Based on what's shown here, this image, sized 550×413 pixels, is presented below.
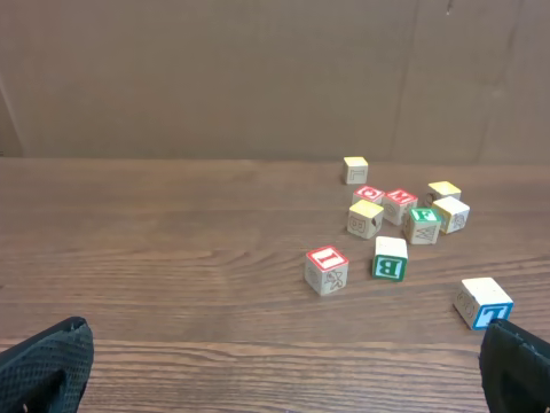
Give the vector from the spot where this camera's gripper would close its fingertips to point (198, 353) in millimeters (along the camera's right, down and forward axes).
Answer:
(-60, 81, 196)

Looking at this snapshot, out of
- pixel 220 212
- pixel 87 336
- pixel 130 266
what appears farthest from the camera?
pixel 220 212

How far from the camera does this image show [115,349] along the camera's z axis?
294 millimetres

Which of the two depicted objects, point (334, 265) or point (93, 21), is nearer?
point (334, 265)

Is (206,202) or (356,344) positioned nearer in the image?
(356,344)

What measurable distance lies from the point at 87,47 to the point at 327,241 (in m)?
0.467

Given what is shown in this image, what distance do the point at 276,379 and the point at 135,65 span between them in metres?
0.506

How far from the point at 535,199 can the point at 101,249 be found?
0.562 meters

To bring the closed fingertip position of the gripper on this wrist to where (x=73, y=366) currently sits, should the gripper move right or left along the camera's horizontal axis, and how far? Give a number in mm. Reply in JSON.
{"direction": "left", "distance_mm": 45}

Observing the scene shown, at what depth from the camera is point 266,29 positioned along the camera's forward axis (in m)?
0.533

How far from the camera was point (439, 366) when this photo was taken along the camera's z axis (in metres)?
0.279

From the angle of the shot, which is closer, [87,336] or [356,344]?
[87,336]

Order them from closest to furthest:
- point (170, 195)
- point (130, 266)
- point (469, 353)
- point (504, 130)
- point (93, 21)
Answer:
1. point (469, 353)
2. point (130, 266)
3. point (170, 195)
4. point (93, 21)
5. point (504, 130)

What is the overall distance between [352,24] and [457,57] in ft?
0.534

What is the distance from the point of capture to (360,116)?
0.584m

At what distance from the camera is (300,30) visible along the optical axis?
1.741ft

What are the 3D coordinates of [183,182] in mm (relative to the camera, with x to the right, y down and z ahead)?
(-133, -34, 547)

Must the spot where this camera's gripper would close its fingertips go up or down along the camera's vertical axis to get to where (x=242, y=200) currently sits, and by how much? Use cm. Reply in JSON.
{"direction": "up", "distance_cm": 4.2}

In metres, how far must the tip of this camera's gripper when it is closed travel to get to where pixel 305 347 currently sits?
0.216

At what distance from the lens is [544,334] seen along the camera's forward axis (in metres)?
0.304

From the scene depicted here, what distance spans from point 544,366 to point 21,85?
74.4 cm

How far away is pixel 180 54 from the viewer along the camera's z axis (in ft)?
1.839

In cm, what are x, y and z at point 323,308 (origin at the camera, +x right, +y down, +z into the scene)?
(4.4, 9.1, 33.2)

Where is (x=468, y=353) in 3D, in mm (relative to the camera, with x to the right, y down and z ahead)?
(152, 116, 288)

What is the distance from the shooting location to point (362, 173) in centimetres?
52.9

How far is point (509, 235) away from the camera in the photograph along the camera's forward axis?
1.404 feet

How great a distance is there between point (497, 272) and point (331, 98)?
13.35 inches
